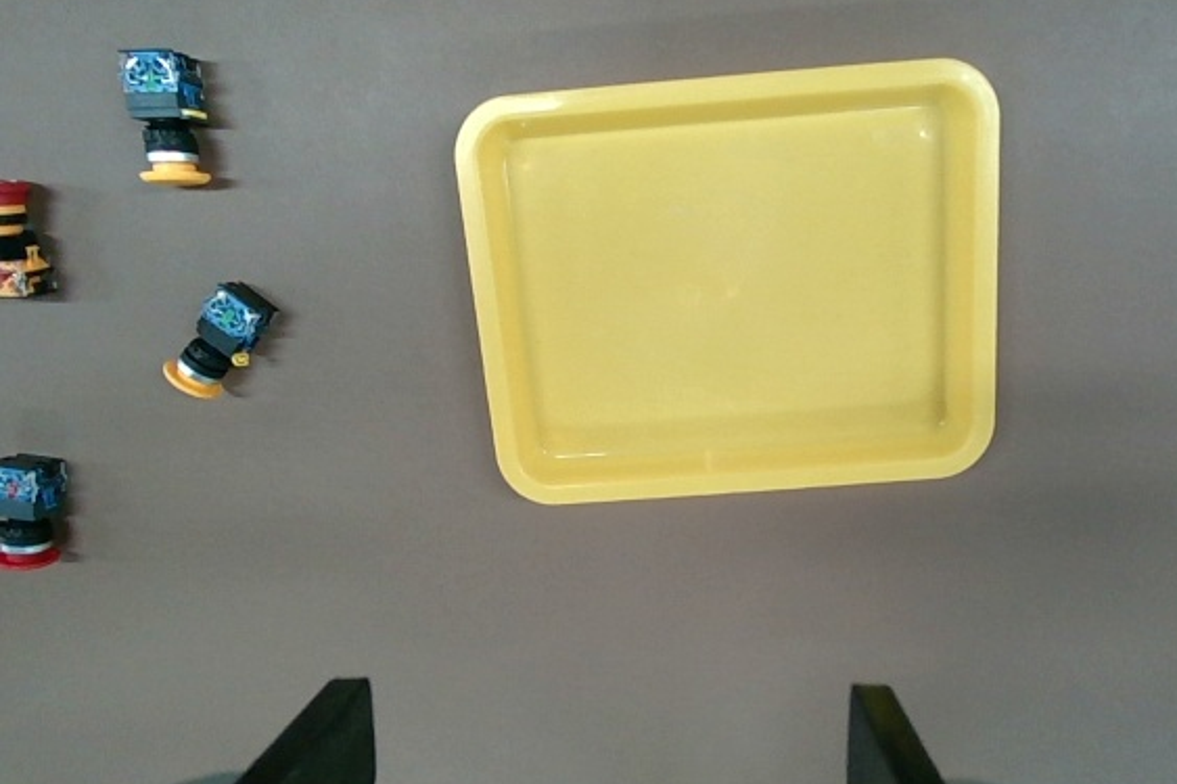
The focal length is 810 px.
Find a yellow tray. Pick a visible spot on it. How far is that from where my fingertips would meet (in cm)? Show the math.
Where the fingertips would meet: pixel (621, 703), depth ~ 16.4 cm
Yellow tray: pixel (736, 274), depth ~ 53.7 cm
Forward = object depth - fingertip depth = 53.7 - 16.4 = 37.3 cm
Right of the fingertips ~ 5.2 cm
Down from the fingertips ~ -14.8 cm
Straight-line distance = sqrt(forward**2 + right**2 + down**2) = sqrt(37.3**2 + 5.2**2 + (-14.8)**2) = 40.5 cm
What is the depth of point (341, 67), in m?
0.513
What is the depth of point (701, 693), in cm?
61.7
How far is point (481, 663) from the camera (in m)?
0.617
